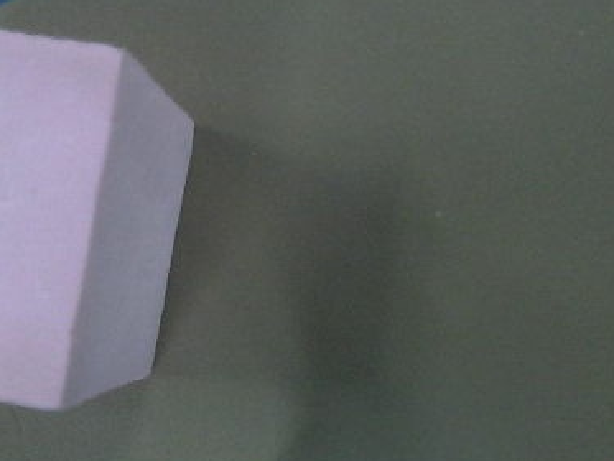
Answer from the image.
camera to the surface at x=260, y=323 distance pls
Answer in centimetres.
~18.4 centimetres.
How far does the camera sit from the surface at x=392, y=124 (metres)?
~0.185 metres.
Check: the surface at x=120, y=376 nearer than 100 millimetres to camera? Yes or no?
No.
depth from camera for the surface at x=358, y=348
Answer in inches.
~7.2 inches.
